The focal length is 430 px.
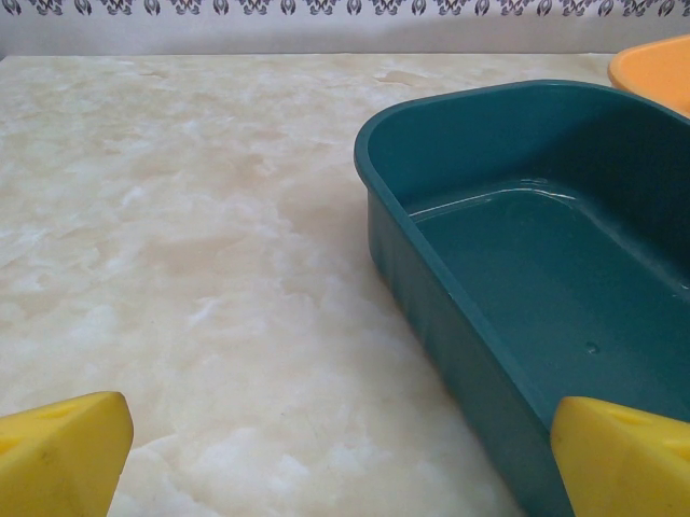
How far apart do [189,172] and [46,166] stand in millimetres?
96

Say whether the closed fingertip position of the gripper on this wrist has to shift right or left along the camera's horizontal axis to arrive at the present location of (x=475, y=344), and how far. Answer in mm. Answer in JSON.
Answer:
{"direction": "right", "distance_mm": 39}

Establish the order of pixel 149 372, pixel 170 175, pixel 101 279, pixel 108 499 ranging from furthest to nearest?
pixel 170 175, pixel 101 279, pixel 149 372, pixel 108 499

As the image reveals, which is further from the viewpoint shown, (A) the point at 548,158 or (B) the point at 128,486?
(A) the point at 548,158

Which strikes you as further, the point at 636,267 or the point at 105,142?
the point at 105,142

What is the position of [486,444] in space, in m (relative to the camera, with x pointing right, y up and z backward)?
(0.053, -0.065, -0.151)

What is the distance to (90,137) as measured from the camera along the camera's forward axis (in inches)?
11.84

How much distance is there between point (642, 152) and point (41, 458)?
26.7 cm

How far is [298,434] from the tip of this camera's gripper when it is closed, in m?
0.075

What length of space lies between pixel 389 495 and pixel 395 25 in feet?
1.299

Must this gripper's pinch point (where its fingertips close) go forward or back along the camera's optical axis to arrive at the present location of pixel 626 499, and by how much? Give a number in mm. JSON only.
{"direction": "back", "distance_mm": 22}

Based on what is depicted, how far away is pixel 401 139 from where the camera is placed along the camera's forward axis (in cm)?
20.7

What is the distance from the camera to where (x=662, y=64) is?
0.272m

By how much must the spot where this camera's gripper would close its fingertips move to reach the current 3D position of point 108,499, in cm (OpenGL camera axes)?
(-4.9, -1.6, 0.6)

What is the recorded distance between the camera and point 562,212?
244 millimetres

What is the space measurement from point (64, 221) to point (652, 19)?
21.04 inches

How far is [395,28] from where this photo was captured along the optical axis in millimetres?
398

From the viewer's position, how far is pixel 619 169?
0.227 m

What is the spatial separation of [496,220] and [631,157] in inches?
2.93

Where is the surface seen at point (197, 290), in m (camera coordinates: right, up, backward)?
(-0.068, -0.014, -0.207)

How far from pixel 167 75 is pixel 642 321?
0.389m

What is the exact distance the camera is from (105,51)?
15.50 inches

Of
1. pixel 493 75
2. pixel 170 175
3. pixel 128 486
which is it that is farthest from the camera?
pixel 493 75

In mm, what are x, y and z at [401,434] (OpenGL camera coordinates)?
(24, -66, -161)

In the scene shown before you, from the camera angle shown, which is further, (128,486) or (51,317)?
(51,317)

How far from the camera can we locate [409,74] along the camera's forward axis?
38.0cm

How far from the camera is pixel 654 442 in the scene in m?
0.070
